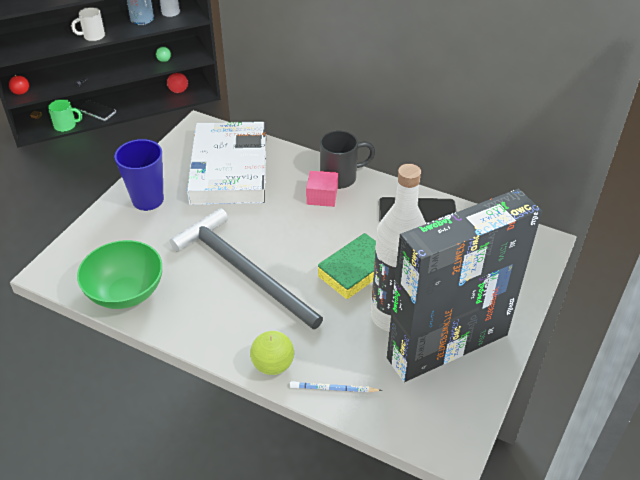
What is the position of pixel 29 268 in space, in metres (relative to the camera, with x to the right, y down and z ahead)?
(-0.495, 0.049, 1.334)

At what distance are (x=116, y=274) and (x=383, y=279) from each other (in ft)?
1.518

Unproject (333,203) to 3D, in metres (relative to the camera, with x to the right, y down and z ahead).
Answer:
(0.025, -0.067, 1.438)

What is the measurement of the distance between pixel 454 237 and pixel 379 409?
0.971 feet

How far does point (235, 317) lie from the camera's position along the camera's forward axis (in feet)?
4.134

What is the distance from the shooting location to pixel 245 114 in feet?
5.922

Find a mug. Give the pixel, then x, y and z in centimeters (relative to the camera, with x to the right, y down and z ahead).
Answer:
(342,160), at (4.1, -14.5, 143.2)

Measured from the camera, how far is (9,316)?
2.459m

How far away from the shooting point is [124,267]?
1322mm

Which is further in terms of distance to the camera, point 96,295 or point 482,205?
point 96,295

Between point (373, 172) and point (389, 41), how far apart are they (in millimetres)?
250

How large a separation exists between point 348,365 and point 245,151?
0.511m

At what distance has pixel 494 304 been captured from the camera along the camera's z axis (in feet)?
3.769

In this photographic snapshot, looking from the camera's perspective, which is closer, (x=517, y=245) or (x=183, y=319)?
(x=517, y=245)

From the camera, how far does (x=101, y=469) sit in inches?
82.31

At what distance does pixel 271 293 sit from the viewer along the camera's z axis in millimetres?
1274

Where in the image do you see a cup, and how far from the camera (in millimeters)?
[143,178], 1370 millimeters

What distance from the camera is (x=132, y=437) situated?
2.159m

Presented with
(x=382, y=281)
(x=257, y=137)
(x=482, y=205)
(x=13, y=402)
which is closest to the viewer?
(x=482, y=205)
